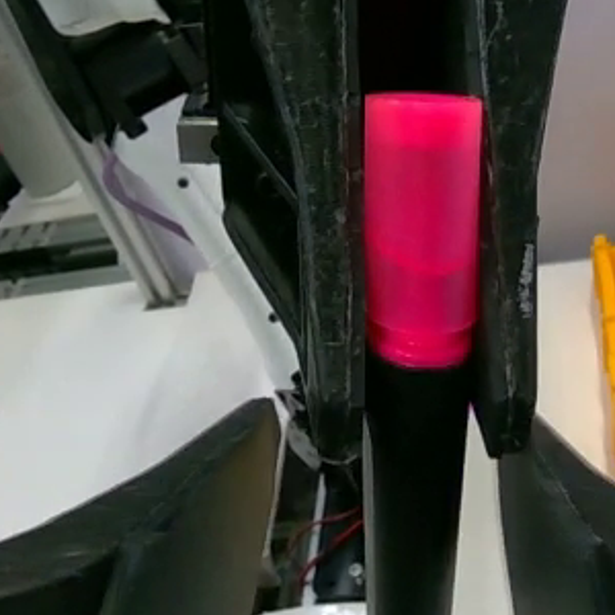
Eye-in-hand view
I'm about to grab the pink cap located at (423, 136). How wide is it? 0.015 metres
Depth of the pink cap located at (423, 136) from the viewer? 0.104 metres
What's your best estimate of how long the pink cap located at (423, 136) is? 0.036 metres
